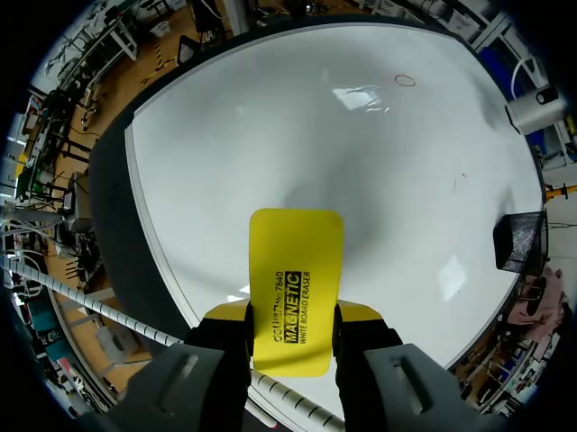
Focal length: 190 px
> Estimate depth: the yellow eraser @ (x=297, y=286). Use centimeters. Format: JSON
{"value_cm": 8.9}
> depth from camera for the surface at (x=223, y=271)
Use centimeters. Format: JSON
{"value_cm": 16.5}
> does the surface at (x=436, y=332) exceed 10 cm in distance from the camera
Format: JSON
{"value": true}
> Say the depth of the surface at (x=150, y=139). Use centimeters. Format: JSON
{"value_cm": 17.3}
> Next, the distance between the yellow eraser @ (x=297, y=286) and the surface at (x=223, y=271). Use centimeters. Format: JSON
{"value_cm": 10.3}
